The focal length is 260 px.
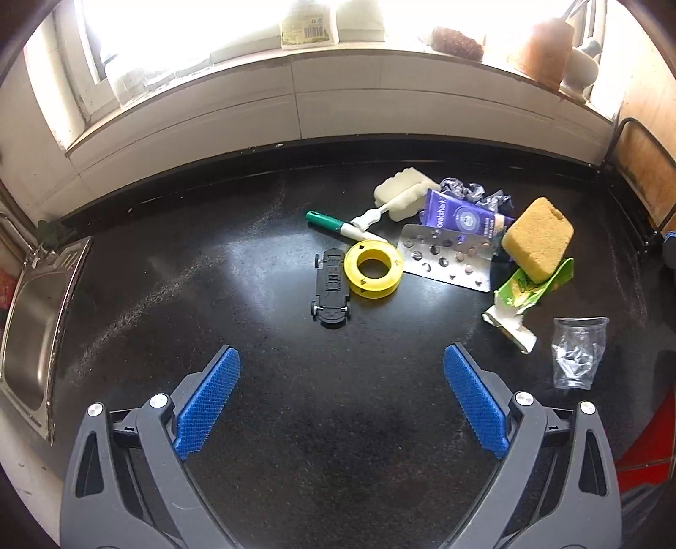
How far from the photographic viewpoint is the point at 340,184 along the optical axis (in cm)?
33.5

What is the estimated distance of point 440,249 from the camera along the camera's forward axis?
0.265m

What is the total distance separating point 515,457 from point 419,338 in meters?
0.181

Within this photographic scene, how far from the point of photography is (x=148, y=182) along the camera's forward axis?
33.0 cm

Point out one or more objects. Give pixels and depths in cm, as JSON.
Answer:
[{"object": "toy car", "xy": [332, 286], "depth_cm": 24.0}]

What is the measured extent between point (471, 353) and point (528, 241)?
124mm

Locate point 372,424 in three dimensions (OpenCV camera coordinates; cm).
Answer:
(2.7, 12.1, 18.3)

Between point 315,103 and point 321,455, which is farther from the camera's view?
point 315,103

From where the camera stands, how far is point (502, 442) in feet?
0.173

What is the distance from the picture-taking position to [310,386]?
20.2 cm

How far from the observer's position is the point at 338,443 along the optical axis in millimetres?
176

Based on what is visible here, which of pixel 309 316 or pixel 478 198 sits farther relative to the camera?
pixel 478 198

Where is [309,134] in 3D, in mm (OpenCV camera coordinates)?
(-43, -200, 333)

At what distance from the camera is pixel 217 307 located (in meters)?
0.245

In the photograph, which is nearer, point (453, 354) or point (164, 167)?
point (453, 354)

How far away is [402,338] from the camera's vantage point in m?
0.222

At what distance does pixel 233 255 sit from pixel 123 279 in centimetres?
18.4

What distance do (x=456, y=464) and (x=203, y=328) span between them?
267mm
